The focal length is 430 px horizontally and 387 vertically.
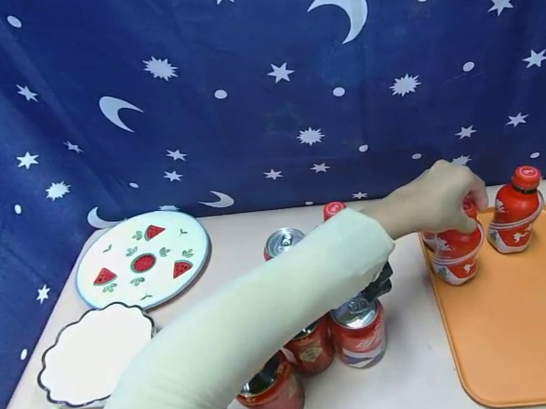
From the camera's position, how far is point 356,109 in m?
0.532

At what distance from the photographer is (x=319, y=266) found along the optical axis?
371 mm

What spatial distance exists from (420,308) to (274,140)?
12.83 inches

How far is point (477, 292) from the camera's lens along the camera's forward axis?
22.66 inches

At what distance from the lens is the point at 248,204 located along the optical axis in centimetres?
75.1

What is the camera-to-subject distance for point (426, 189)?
41.7 cm

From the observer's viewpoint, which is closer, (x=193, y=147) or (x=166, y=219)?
(x=193, y=147)

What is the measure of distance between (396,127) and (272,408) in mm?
394

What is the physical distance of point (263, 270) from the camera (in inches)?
14.93

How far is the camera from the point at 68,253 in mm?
765

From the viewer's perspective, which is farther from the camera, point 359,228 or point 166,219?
point 166,219

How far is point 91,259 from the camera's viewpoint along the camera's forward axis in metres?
0.757

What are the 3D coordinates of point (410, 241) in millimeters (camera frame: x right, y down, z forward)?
(215, 64, 660)

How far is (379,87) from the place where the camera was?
0.500 metres

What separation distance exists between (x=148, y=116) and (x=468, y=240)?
433mm

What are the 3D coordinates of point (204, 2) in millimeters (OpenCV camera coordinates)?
(-67, -218, 413)

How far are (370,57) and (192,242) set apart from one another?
0.446m

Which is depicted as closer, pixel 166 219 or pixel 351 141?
pixel 351 141

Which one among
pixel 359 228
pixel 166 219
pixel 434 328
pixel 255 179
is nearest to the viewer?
pixel 359 228

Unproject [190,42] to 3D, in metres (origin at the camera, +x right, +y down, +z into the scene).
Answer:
(-0.086, -0.188, 0.450)

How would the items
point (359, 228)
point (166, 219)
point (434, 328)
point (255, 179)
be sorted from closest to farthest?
point (359, 228)
point (434, 328)
point (255, 179)
point (166, 219)

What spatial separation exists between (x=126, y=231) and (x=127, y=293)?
0.137 meters

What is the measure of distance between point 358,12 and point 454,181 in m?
0.216
